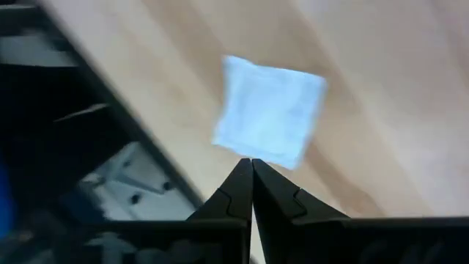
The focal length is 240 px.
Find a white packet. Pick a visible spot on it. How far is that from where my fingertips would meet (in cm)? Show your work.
Where the fingertips would meet: at (256, 171), depth ≈ 10.9 cm
White packet: at (267, 120), depth ≈ 14.7 cm
Forward = object depth − fingertip depth = 14.7 − 10.9 = 3.8 cm
Right of the fingertips ≈ 1.1 cm
Down from the fingertips ≈ -2.5 cm
Distance = √(forward² + right² + down²) = √(3.8² + 1.1² + (-2.5)²) = 4.7 cm
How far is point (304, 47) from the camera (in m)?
0.124
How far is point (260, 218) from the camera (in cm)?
8.8
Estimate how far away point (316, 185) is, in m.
0.156
